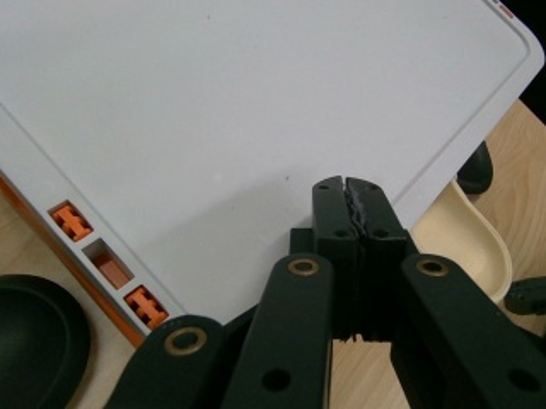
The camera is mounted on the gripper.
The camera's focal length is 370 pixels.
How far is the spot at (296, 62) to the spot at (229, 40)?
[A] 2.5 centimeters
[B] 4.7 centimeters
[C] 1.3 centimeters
A
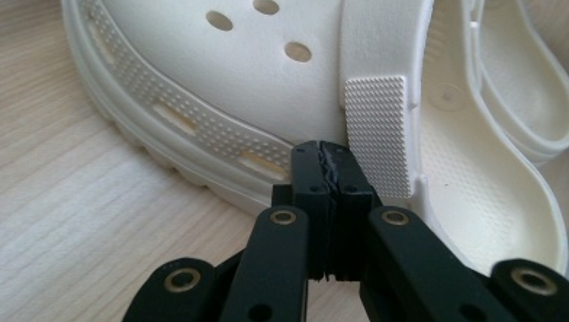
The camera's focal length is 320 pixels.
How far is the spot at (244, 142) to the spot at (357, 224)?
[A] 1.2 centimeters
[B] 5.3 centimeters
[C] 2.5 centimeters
B
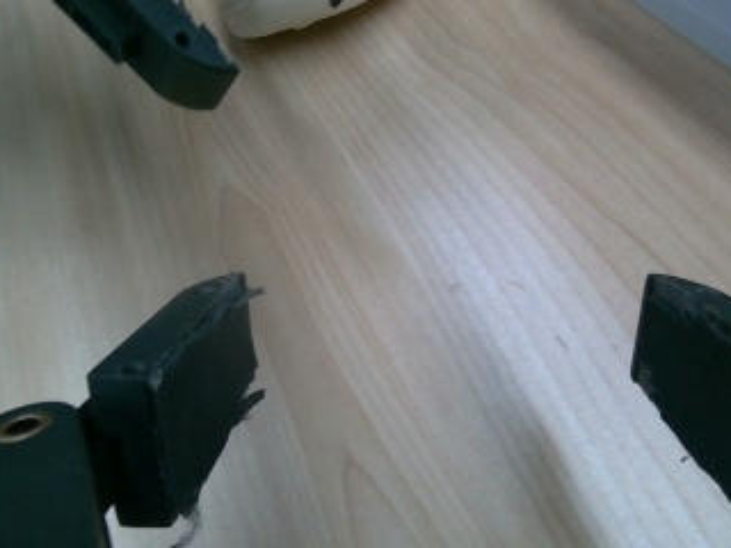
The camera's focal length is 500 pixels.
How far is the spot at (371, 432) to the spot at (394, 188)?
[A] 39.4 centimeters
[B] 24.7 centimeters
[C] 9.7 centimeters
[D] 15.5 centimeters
C
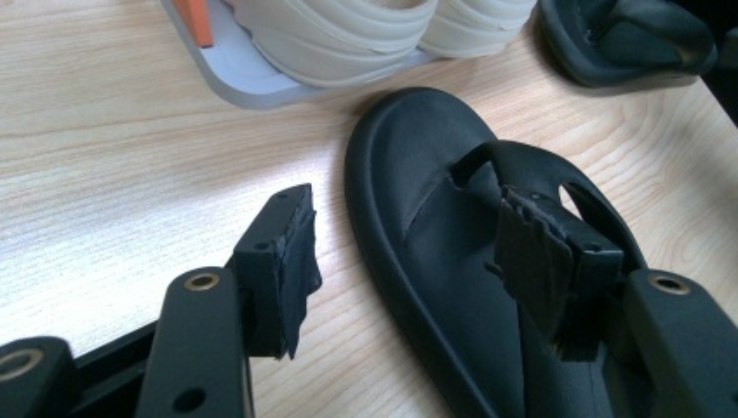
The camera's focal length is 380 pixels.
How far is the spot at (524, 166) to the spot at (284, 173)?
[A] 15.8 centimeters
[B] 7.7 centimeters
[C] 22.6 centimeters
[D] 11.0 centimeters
D
